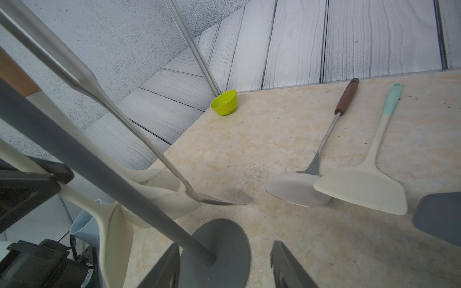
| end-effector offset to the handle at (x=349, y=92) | 26.9 cm right, 4.1 cm up and 31.8 cm forward |
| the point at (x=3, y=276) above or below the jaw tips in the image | below |
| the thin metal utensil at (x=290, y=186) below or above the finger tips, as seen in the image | above |
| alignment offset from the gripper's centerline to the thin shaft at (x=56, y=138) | 13.4 cm left and 4.2 cm up |
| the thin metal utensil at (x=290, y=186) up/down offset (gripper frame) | 8.2 cm down |
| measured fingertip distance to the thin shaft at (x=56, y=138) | 15.0 cm |
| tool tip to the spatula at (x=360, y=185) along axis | 11.7 cm |
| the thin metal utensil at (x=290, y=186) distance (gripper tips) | 20.8 cm |
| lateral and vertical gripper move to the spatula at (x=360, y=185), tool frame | 18.0 cm right and 4.6 cm down |
